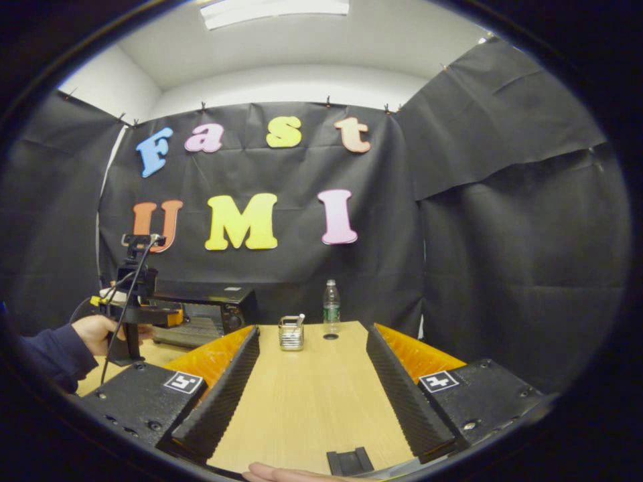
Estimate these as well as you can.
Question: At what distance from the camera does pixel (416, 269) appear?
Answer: 41.1 inches

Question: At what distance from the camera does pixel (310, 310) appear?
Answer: 38.2 inches

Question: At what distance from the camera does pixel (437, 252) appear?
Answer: 37.6 inches

